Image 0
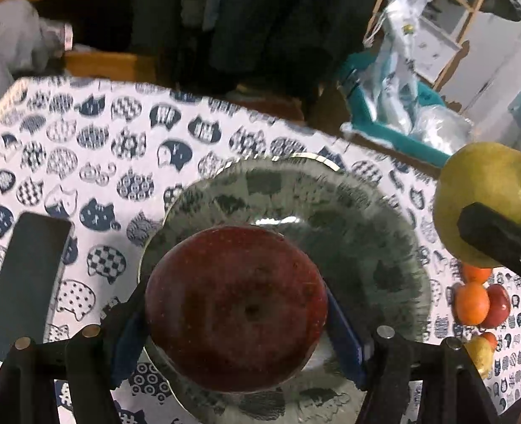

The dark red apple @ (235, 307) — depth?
7.4 cm
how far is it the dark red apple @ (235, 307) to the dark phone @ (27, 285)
22.7 cm
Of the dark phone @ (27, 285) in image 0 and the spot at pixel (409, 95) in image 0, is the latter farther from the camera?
yes
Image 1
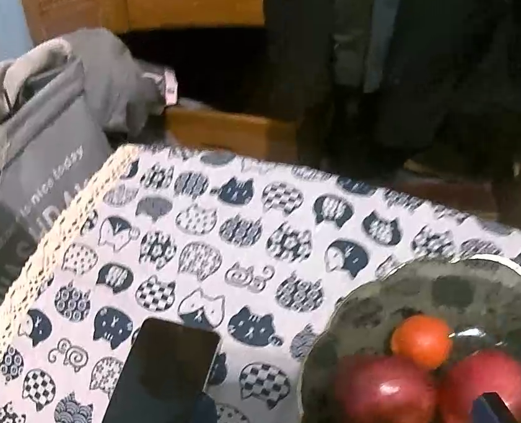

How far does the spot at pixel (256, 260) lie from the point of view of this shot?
35.0 cm
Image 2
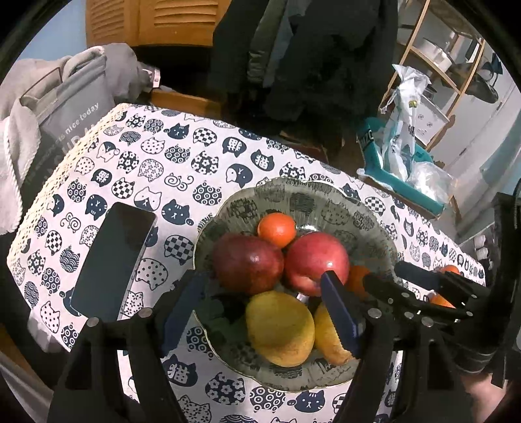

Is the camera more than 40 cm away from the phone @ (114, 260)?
no
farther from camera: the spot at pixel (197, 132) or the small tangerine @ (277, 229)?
the spot at pixel (197, 132)
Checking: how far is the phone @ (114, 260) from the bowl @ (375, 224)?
34.1 cm
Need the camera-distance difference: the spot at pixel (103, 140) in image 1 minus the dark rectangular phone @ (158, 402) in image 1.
25.2 cm
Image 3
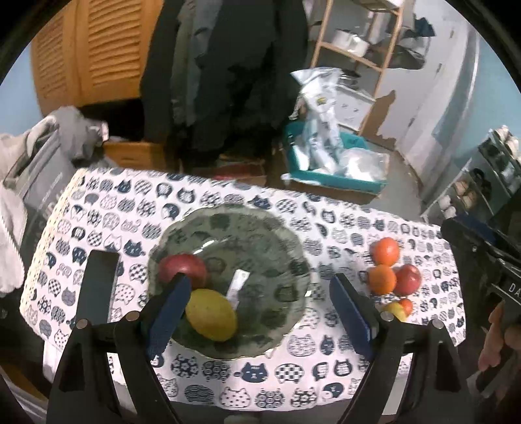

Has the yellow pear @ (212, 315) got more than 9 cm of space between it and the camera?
yes
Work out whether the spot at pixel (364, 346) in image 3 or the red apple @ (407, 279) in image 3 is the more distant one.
the red apple @ (407, 279) in image 3
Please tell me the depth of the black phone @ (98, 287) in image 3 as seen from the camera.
24.8 cm
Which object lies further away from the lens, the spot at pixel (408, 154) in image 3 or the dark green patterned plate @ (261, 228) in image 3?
the spot at pixel (408, 154) in image 3
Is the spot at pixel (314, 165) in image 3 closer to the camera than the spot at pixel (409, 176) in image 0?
no
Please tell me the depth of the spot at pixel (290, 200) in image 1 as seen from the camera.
37.7 cm
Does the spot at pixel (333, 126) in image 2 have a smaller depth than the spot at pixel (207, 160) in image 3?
yes
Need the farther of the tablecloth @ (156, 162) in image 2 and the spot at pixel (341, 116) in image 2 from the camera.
the spot at pixel (341, 116) in image 2
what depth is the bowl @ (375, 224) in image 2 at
24.5 cm
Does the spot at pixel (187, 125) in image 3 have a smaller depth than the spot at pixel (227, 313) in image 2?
no
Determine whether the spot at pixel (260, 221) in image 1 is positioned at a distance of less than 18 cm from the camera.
no
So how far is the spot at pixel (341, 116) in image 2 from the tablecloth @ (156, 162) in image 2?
50.4 cm
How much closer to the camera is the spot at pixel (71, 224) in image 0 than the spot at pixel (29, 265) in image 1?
15.0 cm
